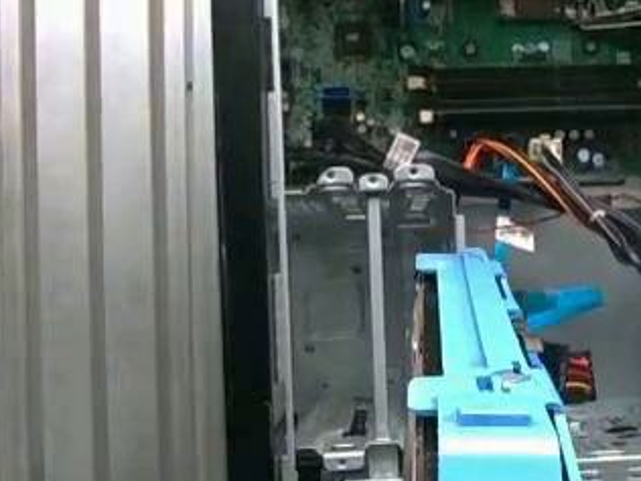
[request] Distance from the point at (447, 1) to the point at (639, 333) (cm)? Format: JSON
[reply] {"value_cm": 24.1}
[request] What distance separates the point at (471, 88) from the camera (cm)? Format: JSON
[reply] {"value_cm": 47.9}
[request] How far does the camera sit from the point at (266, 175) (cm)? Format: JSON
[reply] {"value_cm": 33.9}
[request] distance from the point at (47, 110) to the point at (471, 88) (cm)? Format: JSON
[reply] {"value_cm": 26.4}
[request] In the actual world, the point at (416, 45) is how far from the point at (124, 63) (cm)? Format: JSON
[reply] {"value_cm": 18.4}
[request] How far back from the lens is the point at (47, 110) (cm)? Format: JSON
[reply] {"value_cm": 52.9}
